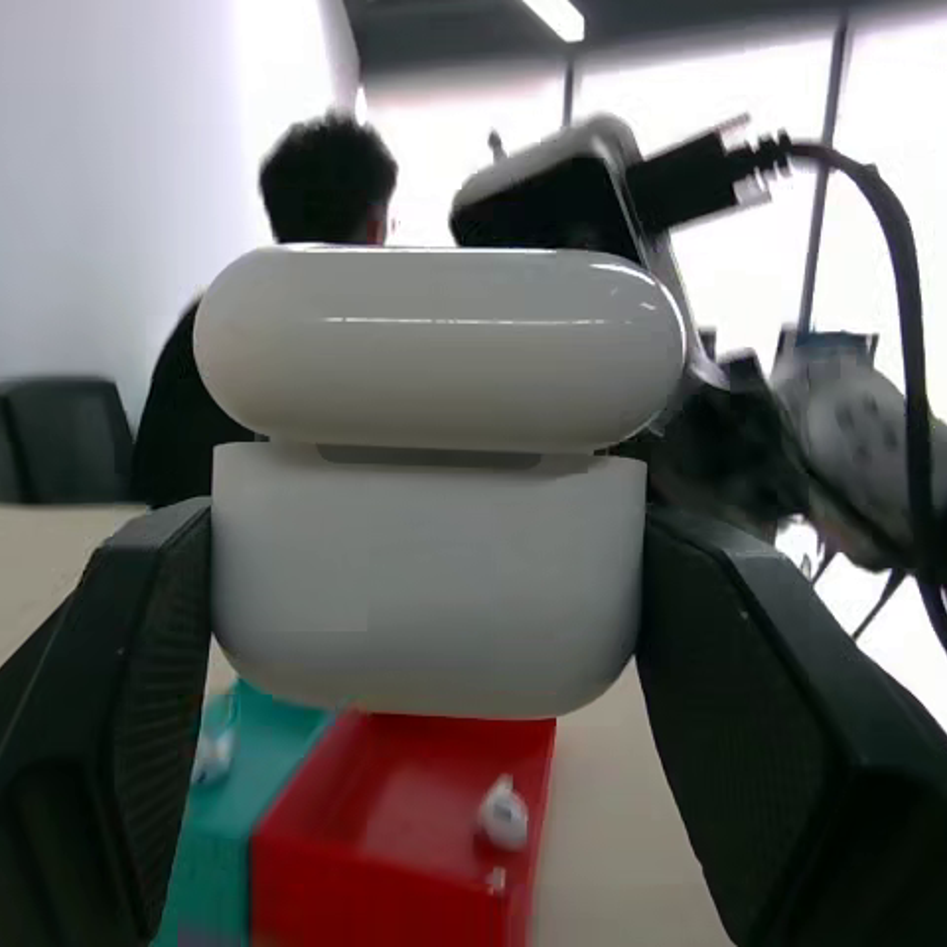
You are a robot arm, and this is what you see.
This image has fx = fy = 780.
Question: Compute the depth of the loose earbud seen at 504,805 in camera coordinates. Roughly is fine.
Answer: About 27 cm from the camera.

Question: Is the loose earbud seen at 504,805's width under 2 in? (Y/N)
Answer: Y

